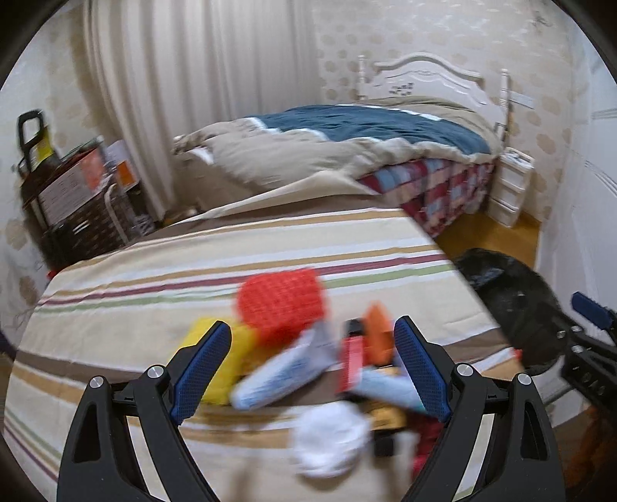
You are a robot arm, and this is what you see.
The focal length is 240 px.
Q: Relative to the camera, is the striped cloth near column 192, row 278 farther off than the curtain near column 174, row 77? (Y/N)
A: N
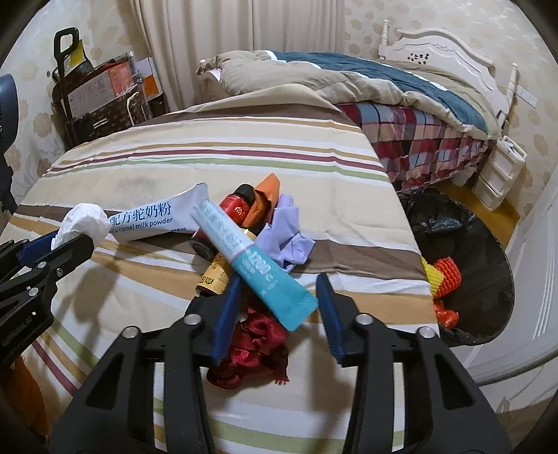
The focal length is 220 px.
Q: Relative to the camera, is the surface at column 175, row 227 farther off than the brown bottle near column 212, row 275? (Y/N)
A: Y
